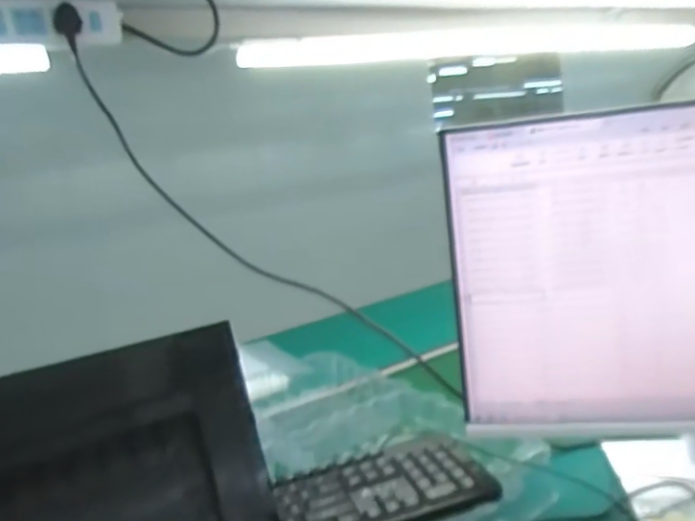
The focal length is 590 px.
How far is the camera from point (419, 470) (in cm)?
58.7

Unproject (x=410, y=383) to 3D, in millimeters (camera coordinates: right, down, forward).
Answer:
(93, 181, 880)

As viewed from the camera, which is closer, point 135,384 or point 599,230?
point 135,384

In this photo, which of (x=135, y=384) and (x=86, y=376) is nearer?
(x=86, y=376)

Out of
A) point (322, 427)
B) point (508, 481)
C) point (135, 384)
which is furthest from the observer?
point (322, 427)

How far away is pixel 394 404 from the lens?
2.808 ft

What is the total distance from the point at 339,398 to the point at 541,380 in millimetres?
466

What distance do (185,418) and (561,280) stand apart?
1.179 feet

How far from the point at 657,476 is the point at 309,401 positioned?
0.506 metres

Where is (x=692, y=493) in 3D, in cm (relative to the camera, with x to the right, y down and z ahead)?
(35.3, 23.8, 62.2)

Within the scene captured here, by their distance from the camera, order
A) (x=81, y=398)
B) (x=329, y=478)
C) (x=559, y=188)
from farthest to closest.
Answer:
(x=329, y=478)
(x=559, y=188)
(x=81, y=398)

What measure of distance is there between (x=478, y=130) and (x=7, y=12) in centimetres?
57.4

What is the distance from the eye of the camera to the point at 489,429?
0.606 m

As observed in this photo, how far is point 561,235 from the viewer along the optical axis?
55.2cm

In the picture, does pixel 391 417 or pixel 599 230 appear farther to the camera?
pixel 391 417

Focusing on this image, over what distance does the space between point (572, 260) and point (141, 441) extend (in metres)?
0.402

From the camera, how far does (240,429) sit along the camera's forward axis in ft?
1.425

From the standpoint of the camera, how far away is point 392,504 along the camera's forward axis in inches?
21.24

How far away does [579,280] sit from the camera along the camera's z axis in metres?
0.561

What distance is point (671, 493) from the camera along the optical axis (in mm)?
622

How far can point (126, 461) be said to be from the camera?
40.6 centimetres

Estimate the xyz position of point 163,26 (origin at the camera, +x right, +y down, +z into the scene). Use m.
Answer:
(-0.254, -0.323, 0.792)

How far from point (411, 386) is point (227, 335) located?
0.482m
